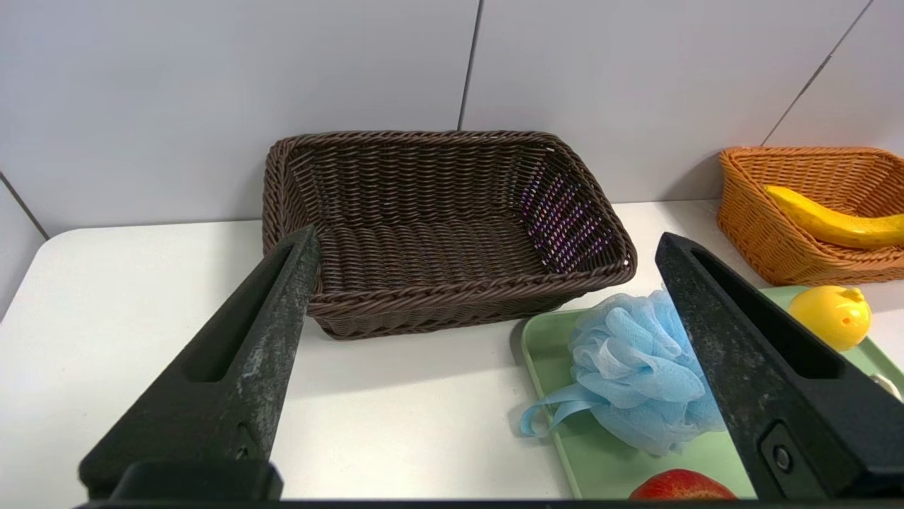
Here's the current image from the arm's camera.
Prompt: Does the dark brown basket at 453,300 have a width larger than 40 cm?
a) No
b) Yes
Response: a

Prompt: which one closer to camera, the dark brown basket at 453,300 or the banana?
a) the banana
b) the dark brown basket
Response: b

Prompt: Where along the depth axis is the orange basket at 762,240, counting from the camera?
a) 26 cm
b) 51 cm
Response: b

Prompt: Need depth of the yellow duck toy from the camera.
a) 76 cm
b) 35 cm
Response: b

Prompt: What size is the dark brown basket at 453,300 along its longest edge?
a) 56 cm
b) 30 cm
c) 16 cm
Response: b

